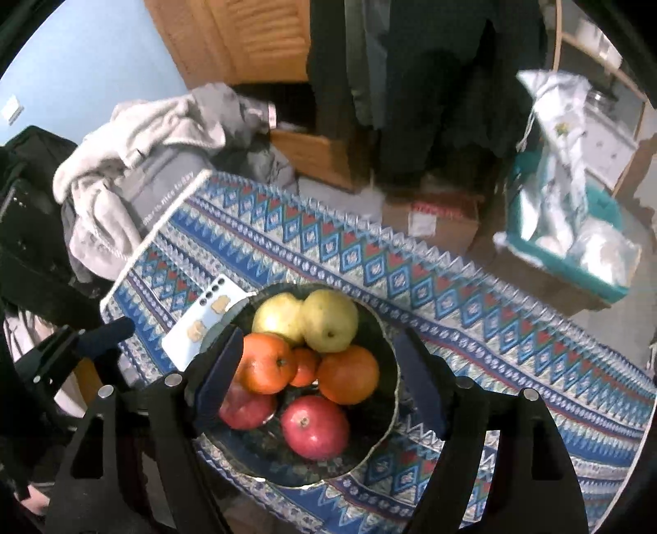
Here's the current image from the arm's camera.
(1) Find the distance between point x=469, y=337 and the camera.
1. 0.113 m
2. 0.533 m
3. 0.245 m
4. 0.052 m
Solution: 3.
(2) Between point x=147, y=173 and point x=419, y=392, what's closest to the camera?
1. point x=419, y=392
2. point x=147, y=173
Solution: 1.
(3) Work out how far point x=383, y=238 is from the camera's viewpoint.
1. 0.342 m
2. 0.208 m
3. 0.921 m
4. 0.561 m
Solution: 1.
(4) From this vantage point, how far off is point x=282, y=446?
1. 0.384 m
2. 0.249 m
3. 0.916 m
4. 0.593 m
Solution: 2.
